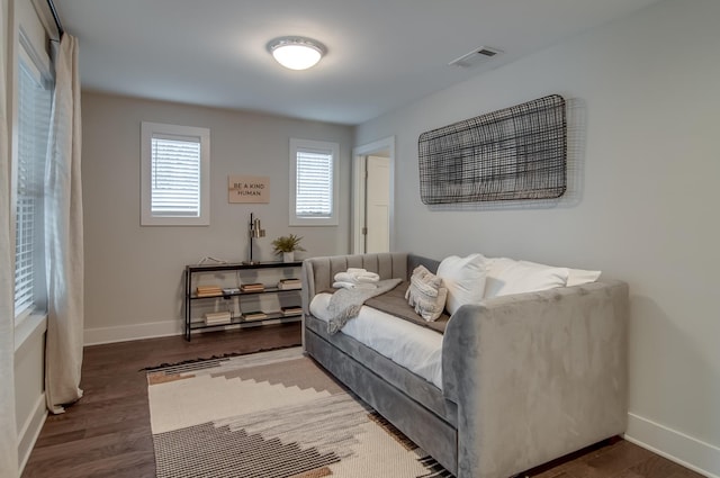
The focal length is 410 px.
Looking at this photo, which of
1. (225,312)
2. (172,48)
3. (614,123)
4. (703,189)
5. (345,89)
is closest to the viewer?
(703,189)

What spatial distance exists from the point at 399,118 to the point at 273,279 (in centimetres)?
224

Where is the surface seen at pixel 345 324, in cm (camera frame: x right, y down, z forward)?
(-10, 59, 281)

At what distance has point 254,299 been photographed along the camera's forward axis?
4.53 m

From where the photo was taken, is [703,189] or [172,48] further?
[172,48]

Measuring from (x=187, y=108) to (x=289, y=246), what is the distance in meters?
1.77

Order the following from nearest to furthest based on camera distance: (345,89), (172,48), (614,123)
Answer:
(614,123) → (172,48) → (345,89)

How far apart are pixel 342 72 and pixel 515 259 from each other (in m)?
1.93

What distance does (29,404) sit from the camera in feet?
7.10

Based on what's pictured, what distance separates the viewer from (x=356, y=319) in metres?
2.72

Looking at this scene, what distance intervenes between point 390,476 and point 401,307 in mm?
1008

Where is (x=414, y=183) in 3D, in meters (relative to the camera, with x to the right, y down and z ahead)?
(0.53, -0.54, 3.95)

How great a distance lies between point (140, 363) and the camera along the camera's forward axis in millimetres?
3318

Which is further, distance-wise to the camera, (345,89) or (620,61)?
(345,89)

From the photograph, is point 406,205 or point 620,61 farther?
point 406,205

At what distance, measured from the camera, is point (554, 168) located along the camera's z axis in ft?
8.50

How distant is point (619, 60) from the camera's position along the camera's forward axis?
2.29 metres

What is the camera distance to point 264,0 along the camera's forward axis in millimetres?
2154

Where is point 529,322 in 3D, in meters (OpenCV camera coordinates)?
(0.75, 0.37, 1.81)

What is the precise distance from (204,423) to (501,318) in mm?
1783

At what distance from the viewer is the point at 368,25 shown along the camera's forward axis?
7.88 ft

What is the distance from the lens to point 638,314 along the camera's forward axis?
86.9 inches

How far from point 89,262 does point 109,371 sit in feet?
4.09
